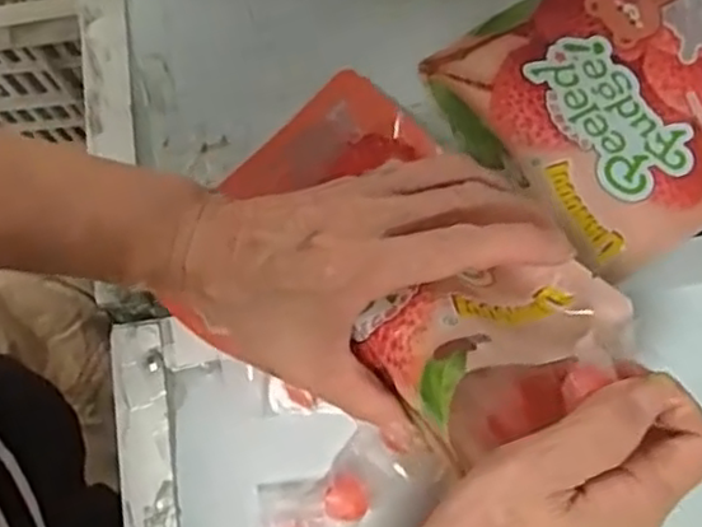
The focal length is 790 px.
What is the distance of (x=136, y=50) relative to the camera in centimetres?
43.5

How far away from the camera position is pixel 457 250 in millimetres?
282

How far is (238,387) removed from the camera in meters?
0.389

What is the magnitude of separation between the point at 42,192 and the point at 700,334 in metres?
0.307

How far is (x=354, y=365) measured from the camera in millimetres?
316

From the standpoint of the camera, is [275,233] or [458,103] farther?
[458,103]

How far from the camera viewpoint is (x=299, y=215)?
1.022ft

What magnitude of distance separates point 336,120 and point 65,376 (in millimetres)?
230

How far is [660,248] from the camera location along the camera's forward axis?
1.292 ft

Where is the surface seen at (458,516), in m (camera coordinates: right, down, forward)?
(0.033, 0.077, 0.242)

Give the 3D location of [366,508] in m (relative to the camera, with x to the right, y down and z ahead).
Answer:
(0.008, 0.112, 0.366)

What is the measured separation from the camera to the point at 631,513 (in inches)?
9.39

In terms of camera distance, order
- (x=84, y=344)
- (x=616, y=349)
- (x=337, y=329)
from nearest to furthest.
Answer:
(x=616, y=349)
(x=337, y=329)
(x=84, y=344)

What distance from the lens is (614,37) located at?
42.9 cm

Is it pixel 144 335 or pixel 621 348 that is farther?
pixel 144 335

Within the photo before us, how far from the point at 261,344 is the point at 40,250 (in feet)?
0.302

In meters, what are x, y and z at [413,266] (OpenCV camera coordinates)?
(0.023, 0.001, 0.285)

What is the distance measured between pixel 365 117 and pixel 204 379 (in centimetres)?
15.9

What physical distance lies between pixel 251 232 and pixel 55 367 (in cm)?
23.6

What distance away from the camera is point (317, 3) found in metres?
0.442

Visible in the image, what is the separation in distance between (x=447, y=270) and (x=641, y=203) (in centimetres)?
16.6

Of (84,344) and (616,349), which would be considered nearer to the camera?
(616,349)

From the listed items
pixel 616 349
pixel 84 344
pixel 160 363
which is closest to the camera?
pixel 616 349
